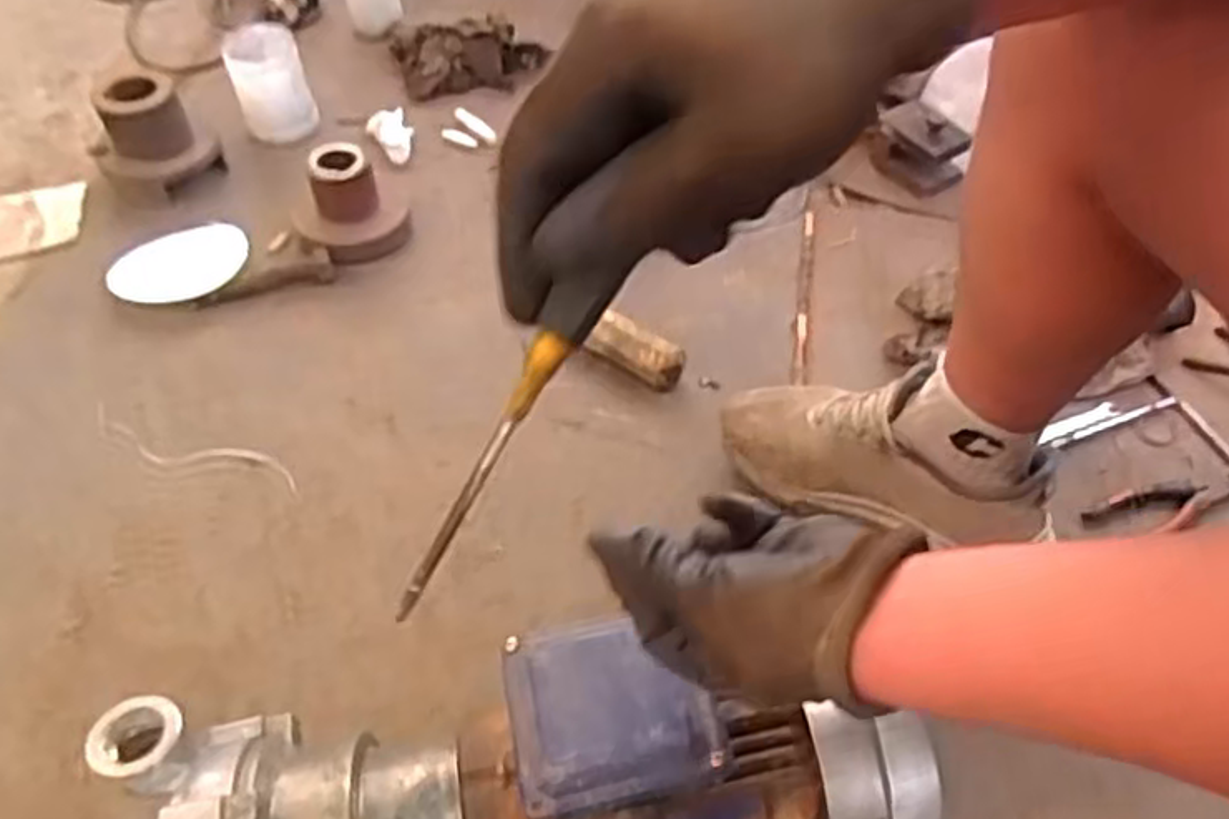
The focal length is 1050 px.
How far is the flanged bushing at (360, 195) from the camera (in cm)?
107.7
